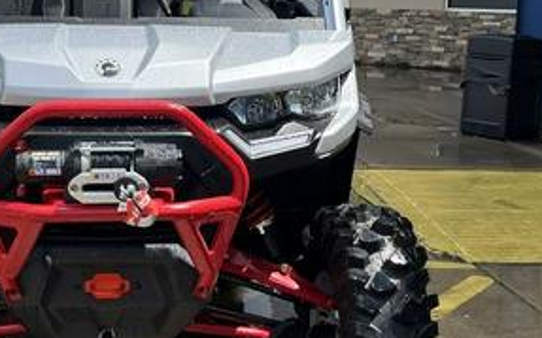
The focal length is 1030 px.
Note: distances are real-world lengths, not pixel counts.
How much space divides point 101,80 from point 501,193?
5765mm

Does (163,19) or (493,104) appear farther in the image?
(493,104)

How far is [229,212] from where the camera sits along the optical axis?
2.95 metres

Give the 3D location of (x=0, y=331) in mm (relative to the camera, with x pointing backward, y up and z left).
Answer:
(-3253, -521, 860)

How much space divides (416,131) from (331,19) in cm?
759

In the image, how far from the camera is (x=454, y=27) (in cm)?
1846

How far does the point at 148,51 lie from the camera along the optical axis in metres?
3.05

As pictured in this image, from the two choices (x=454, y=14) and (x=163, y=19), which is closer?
(x=163, y=19)

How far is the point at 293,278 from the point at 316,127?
52 centimetres

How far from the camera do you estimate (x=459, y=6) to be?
18468 mm

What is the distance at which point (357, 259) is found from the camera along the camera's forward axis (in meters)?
3.27

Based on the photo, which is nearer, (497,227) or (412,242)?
(412,242)

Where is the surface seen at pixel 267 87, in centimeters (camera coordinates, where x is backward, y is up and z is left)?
(-307, 24, 1)

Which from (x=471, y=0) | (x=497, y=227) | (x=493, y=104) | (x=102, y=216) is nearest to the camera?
(x=102, y=216)

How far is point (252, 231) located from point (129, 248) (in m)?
0.79

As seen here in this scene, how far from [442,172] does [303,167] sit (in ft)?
19.2

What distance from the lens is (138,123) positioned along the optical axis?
2.92 m

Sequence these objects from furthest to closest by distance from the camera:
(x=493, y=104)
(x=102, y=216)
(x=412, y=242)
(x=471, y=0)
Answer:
(x=471, y=0) → (x=493, y=104) → (x=412, y=242) → (x=102, y=216)

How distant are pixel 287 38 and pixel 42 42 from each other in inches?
31.7

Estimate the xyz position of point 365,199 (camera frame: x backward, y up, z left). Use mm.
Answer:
(-7774, -218, -681)

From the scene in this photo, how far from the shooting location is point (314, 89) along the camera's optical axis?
3.24 metres

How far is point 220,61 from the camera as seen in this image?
310 centimetres

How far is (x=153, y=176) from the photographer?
289 cm
